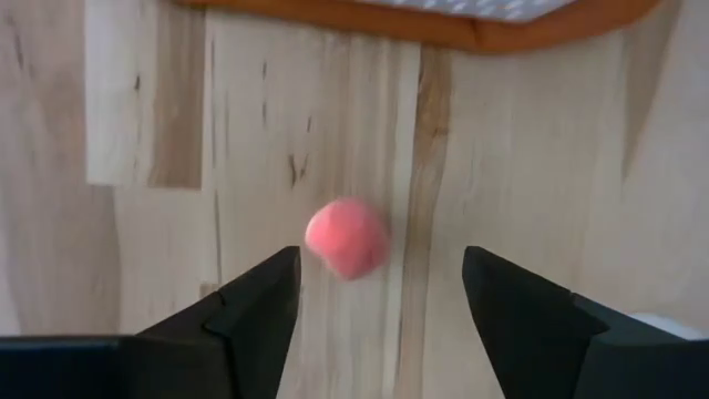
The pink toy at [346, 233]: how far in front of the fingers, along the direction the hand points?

Close to 1.4 inches.

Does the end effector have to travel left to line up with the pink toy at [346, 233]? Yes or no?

Yes

